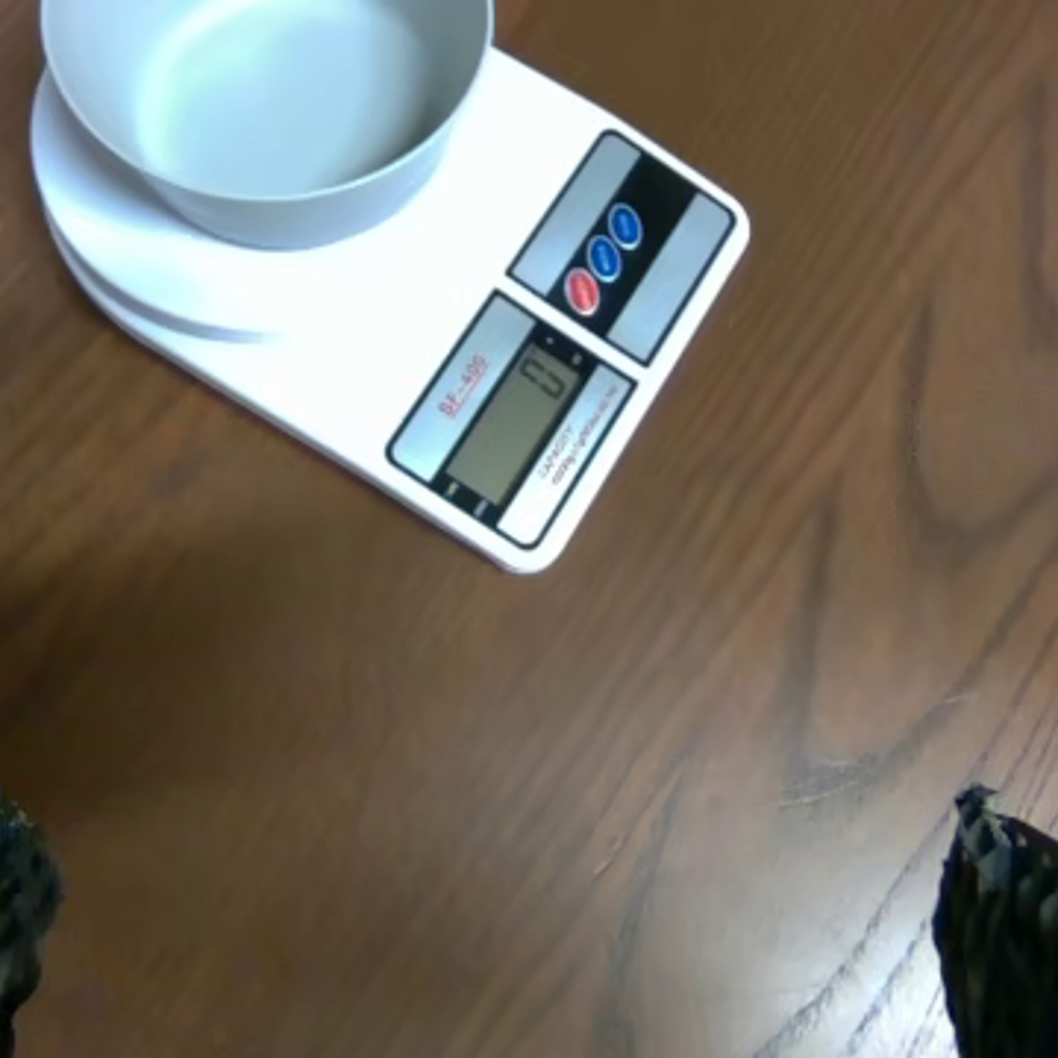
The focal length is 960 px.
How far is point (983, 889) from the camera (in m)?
0.09
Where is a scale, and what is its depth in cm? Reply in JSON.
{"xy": [454, 348], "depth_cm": 30.3}
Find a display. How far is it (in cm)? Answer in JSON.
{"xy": [539, 386], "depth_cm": 30.6}
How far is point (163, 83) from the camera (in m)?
0.29
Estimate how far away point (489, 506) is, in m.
0.29
